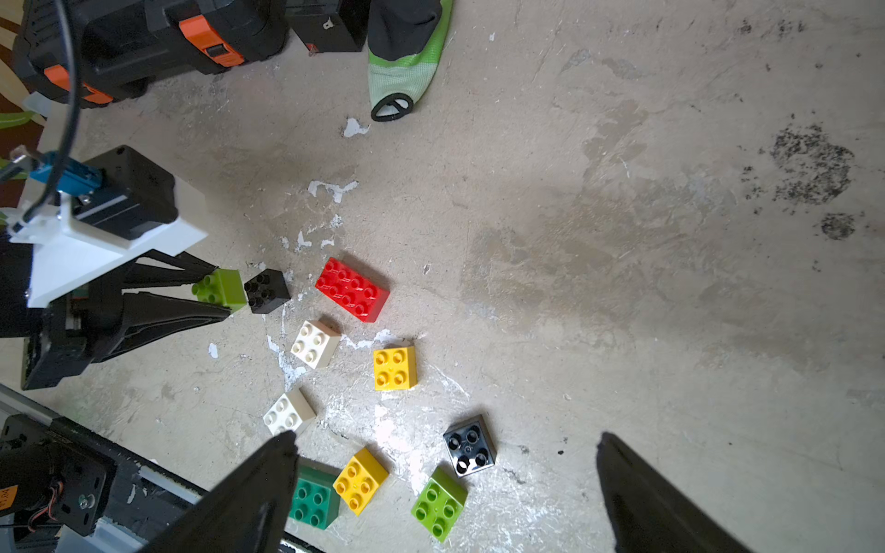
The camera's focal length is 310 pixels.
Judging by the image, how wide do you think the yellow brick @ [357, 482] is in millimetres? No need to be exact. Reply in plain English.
Measured across, the yellow brick @ [357, 482] comes to 32 millimeters.
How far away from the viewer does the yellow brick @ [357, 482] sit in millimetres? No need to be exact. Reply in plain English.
Seen from the camera, the yellow brick @ [357, 482] lies at a depth of 261 millimeters.
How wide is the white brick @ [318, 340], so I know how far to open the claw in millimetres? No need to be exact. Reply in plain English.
For the white brick @ [318, 340], the width is 37 millimeters.
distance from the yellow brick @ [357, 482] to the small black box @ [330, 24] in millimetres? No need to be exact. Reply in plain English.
Taking depth into account, the yellow brick @ [357, 482] and the small black box @ [330, 24] are 402 millimeters apart.
